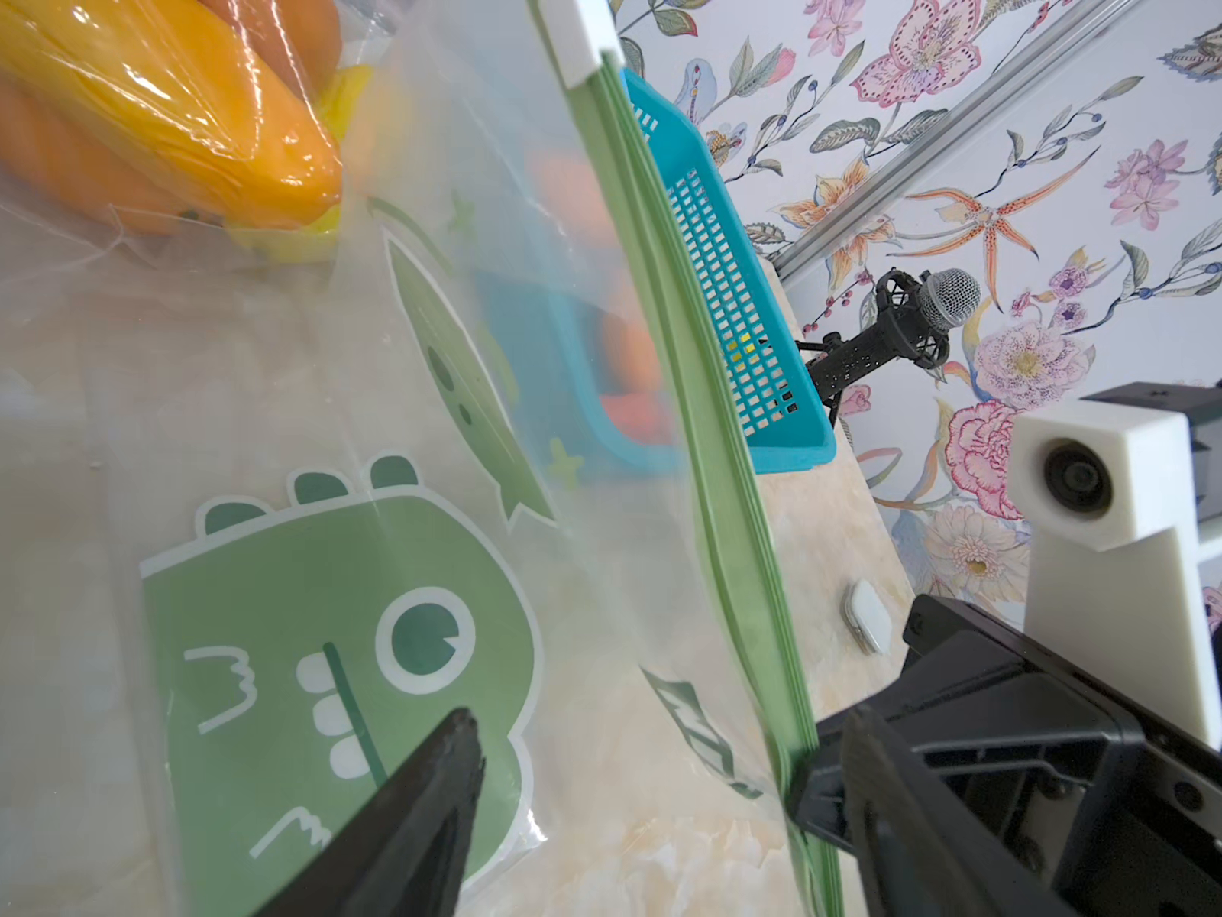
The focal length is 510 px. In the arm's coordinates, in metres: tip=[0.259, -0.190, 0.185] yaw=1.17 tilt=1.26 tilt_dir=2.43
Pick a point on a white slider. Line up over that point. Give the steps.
White slider: at (576, 39)
Where the gripper would land: (352, 810)
Offset right in the picture ≈ -0.064 m (as if seen from straight overhead; perspective puts the point's pixel right of the landing spot)
Offset up in the picture ≈ 0.082 m
Picture right, in the arm's axes = (cos(yaw), sin(yaw)) = (cos(1.17), sin(1.17)) = (0.390, 0.921)
Picture up, in the arm's axes = (-sin(yaw), cos(yaw)) = (-0.921, 0.390)
Move = offset right · picture right + offset up · picture up = -0.064 · (0.390, 0.921) + 0.082 · (-0.921, 0.390) = (-0.100, -0.027) m
New position = tip + move = (0.259, -0.190) + (-0.100, -0.027) = (0.159, -0.217) m
Distance to move = √((-0.100)² + (-0.027)²) = 0.104 m
Lined up to begin with (within 0.02 m)? 0.104 ≥ 0.02, so no
